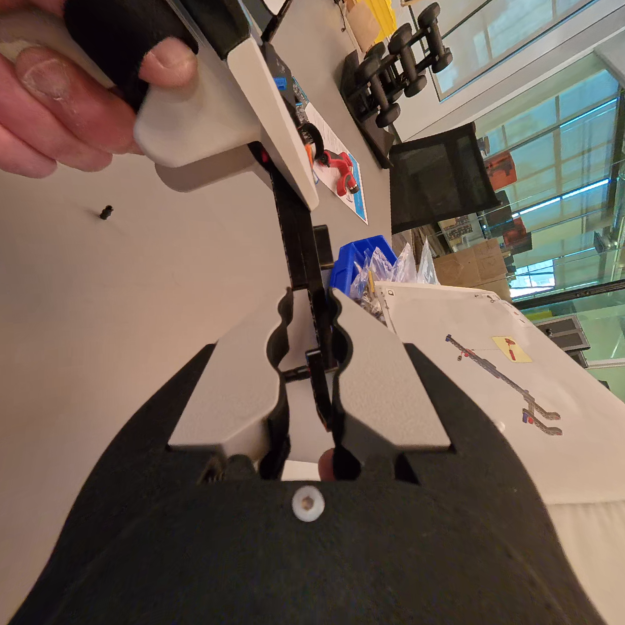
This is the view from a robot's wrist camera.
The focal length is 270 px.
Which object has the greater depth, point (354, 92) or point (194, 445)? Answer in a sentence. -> Comparing point (354, 92) with point (194, 445), the object at greater depth is point (354, 92).
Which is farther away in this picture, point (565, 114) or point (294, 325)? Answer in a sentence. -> Between point (565, 114) and point (294, 325), the object deeper in the scene is point (565, 114).
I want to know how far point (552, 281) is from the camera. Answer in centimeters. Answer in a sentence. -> Point (552, 281) is at a depth of 492.1 centimetres.
